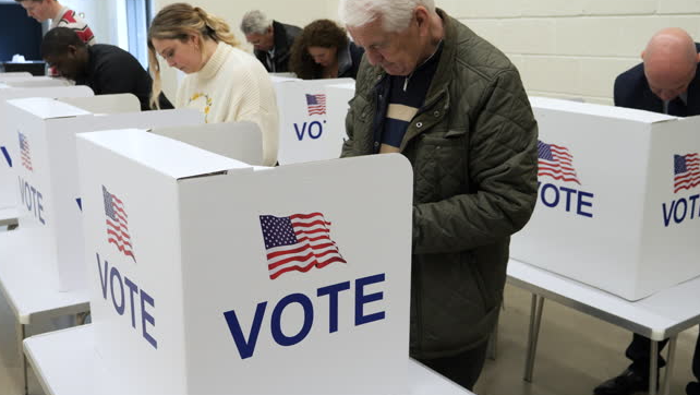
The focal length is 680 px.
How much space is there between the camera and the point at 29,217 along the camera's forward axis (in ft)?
5.89

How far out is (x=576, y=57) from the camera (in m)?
3.34

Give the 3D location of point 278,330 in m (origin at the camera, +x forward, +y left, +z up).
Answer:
(0.93, 0.10, -0.18)

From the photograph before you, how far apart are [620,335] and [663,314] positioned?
54.4 inches

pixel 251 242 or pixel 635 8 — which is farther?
pixel 635 8

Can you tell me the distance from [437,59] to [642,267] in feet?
2.59

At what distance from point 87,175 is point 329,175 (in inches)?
17.1

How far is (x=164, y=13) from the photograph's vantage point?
198 cm

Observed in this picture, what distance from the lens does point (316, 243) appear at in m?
0.93

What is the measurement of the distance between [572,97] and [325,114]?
1.28 meters

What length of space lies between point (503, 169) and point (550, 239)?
760 mm

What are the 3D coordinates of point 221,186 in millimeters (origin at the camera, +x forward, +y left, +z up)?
(821, 157, 14)

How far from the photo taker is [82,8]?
10.5 meters

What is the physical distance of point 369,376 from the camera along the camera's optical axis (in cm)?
105

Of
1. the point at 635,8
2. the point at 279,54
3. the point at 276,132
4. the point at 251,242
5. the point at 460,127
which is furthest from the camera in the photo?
the point at 279,54

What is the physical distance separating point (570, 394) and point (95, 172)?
1.95 meters

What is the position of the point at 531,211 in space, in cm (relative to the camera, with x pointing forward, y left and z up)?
(118, -31, -2)

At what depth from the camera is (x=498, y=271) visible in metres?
1.29

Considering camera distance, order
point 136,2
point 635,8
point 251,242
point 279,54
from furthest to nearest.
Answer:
point 136,2, point 279,54, point 635,8, point 251,242

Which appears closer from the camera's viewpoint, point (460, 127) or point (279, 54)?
point (460, 127)

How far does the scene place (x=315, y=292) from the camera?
0.95 m

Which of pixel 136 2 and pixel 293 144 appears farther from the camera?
pixel 136 2

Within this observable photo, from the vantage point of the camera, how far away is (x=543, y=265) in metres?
1.88
